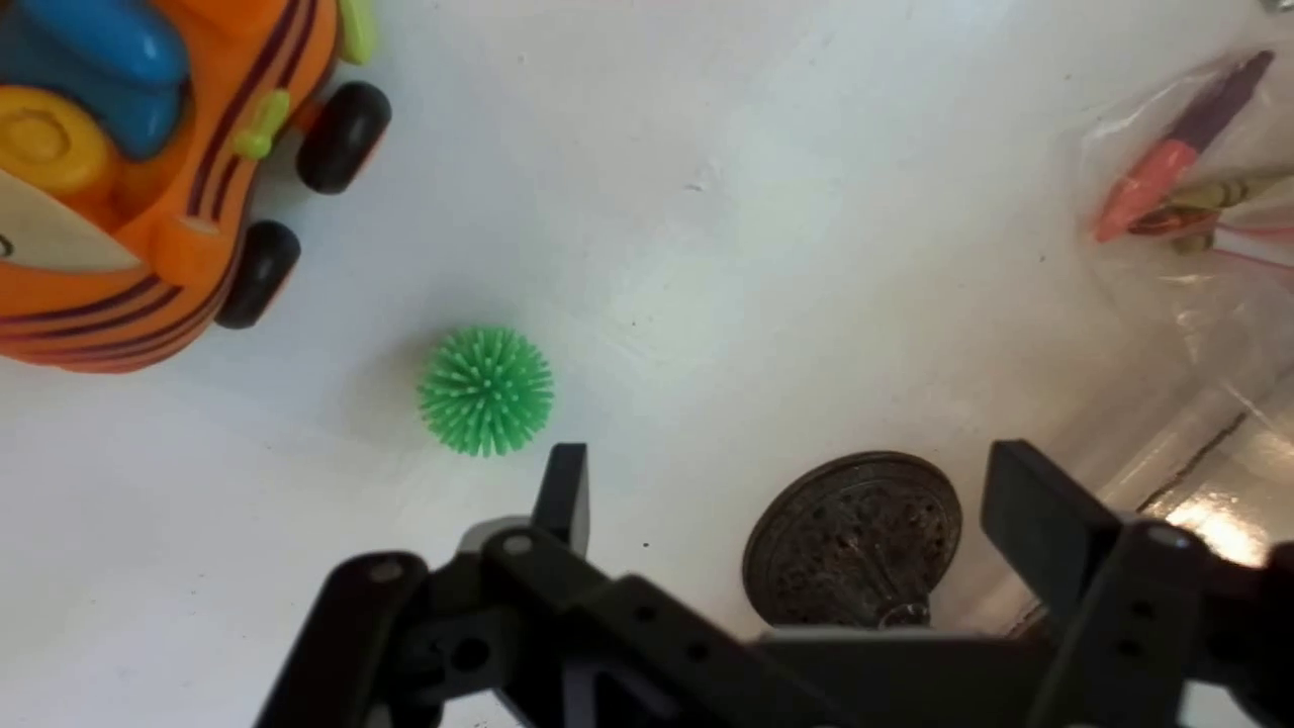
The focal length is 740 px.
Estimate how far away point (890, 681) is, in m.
0.088
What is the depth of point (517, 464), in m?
0.246
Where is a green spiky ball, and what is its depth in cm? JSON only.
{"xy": [487, 391], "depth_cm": 19.8}
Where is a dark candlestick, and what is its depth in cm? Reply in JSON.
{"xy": [855, 536], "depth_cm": 28.6}
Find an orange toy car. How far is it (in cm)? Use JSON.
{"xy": [172, 293], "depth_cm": 14.5}
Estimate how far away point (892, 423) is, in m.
0.276
